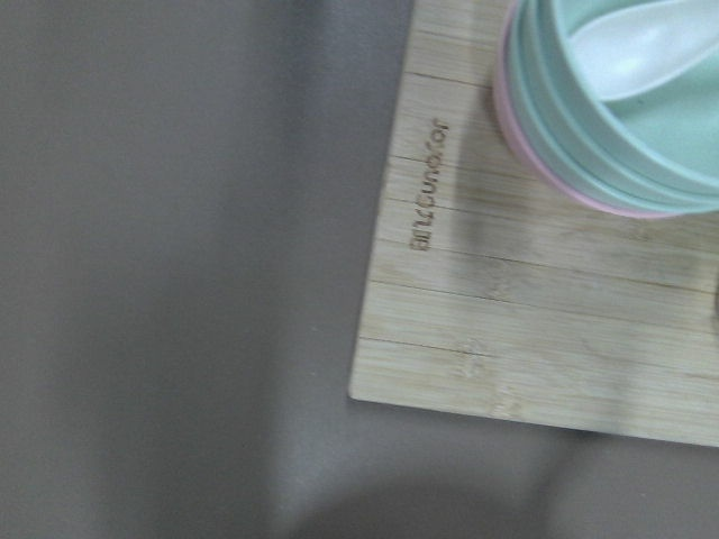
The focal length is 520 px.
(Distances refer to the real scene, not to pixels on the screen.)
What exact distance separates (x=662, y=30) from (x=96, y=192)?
0.920 feet

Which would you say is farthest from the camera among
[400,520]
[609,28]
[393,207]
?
[400,520]

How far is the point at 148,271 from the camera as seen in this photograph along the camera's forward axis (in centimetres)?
28.3

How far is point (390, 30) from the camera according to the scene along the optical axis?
0.288 m

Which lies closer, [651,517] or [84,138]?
[84,138]

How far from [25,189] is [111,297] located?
73 millimetres

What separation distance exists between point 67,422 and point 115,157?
5.77 inches

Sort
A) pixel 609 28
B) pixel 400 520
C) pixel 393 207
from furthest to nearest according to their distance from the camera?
pixel 400 520 → pixel 393 207 → pixel 609 28

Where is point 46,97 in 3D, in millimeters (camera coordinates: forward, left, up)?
(278, 169, 92)

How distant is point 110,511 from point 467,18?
330 millimetres

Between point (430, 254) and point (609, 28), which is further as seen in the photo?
point (430, 254)

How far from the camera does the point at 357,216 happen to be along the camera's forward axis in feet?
0.950

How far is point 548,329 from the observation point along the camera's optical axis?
282 millimetres

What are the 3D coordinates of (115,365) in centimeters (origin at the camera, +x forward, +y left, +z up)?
(28.3, 13.4, -5.3)

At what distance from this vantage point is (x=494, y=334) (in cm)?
28.0

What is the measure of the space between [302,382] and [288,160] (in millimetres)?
124

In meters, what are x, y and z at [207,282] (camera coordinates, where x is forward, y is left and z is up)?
(0.286, 0.084, -0.008)

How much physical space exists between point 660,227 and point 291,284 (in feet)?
0.673

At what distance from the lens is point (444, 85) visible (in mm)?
275

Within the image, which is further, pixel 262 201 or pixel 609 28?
pixel 262 201

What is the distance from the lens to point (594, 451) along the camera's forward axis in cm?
30.1

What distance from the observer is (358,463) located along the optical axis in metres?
0.293

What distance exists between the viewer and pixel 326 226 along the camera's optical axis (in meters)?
0.289
